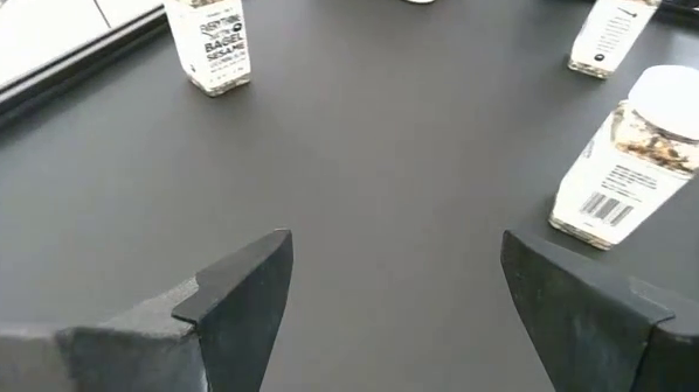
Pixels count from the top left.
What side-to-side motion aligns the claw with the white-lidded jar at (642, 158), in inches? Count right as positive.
+5.3
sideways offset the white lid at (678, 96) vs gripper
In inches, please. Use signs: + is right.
+5.6
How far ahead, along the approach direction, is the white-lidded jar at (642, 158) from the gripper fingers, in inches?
3.5
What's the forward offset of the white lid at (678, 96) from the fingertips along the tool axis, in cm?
8.9
